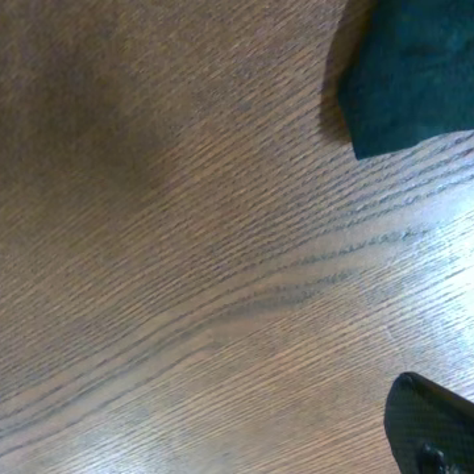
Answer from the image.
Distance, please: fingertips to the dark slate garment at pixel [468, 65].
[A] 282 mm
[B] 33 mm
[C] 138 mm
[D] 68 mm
[C]

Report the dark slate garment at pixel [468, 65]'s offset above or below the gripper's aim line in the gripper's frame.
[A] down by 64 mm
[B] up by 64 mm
[B]

